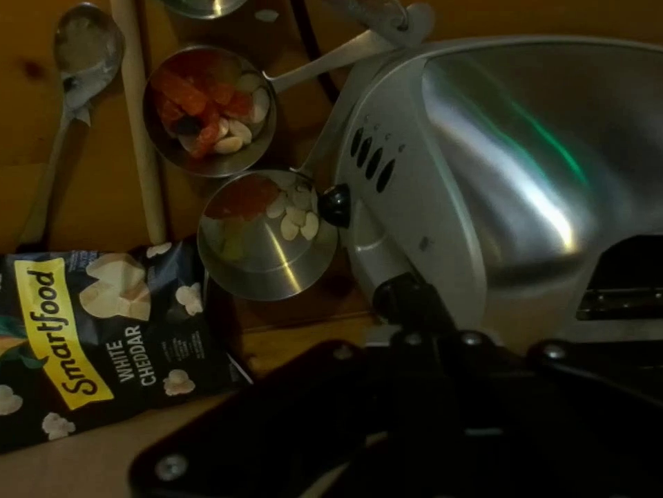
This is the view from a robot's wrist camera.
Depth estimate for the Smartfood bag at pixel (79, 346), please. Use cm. ~30.2 cm.
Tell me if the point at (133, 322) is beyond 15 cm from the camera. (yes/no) Yes.
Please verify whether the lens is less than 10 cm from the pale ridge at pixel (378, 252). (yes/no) No.
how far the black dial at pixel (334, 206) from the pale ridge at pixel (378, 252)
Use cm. ~3.6 cm.
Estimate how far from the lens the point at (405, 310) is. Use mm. ~147 mm.
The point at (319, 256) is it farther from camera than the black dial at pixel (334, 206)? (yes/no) Yes.
